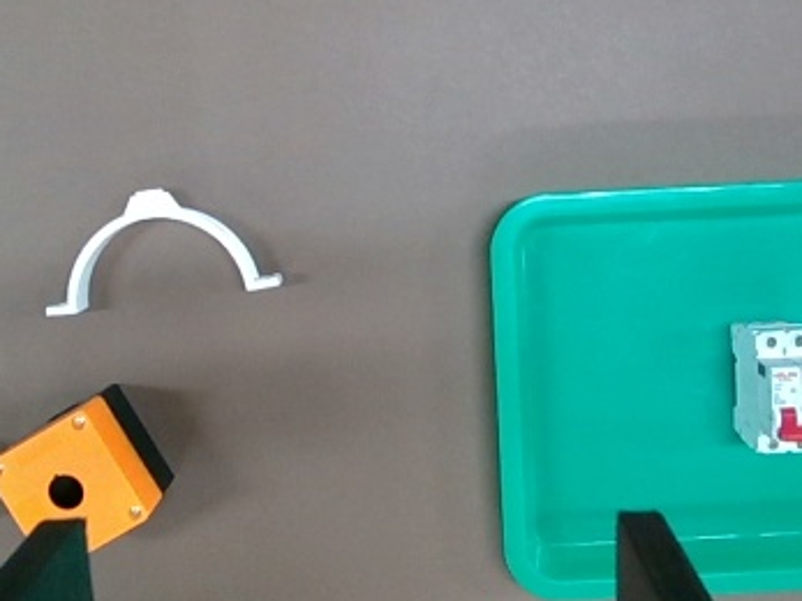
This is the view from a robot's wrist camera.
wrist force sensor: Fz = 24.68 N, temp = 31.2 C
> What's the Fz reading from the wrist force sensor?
24.68 N
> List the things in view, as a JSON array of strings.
["white curved bracket", "orange and black box with a round hole", "green tray", "circuit breaker", "dark gripper fingers"]
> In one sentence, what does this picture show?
A wrist camera looks down on a gray surface holding a white curved bracket, an orange and black box with a hole in it, and a green tray with a circuit breaker inside.
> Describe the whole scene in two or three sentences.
On a plain gray surface, a white arch-shaped bracket lies at the left, above an orange box with a black base and a round hole in its face. A green tray at the right runs out of frame and holds a white circuit breaker with a red switch. Two dark gripper fingers poke in from the bottom edge.
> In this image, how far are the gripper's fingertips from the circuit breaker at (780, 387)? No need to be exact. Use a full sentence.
The gap between the jaw tips and the circuit breaker at (780, 387) is about 0.42 m.
